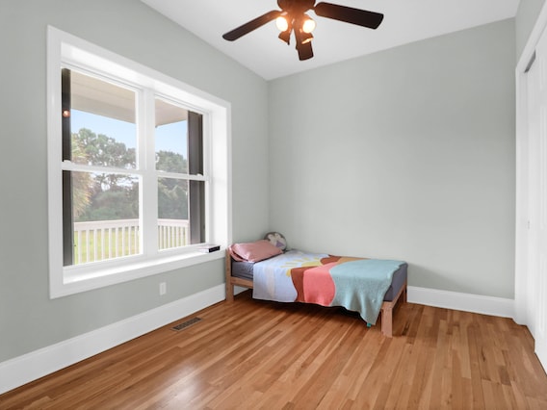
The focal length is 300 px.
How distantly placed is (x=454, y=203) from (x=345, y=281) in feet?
4.72

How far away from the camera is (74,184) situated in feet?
8.08

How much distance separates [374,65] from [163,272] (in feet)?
10.6

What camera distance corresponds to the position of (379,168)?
3433 mm

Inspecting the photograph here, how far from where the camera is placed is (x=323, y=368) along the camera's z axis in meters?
2.05

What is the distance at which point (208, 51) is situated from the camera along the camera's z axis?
3.29 metres

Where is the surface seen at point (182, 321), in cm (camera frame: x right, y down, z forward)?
(-87, 112, 290)

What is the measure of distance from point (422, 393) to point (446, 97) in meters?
2.77

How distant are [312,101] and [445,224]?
7.23ft

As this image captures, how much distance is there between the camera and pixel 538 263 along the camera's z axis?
2.24m

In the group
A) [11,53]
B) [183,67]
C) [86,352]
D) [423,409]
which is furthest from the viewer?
[183,67]

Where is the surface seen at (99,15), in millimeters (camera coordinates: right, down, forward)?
(-1323, -1446, 2335)

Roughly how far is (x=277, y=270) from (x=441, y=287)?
1.74 metres

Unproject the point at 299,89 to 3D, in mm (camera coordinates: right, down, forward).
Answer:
(351, -1569, 4012)

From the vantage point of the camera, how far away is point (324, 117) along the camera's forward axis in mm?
3817

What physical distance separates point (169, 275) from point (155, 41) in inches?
85.0

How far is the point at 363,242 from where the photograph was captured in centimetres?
354

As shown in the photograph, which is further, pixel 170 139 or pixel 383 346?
pixel 170 139

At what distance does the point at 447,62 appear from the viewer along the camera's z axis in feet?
9.99

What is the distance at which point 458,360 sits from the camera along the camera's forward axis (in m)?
2.06

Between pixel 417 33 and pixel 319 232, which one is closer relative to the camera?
pixel 417 33

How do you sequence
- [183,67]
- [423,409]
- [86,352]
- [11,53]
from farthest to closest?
[183,67]
[86,352]
[11,53]
[423,409]
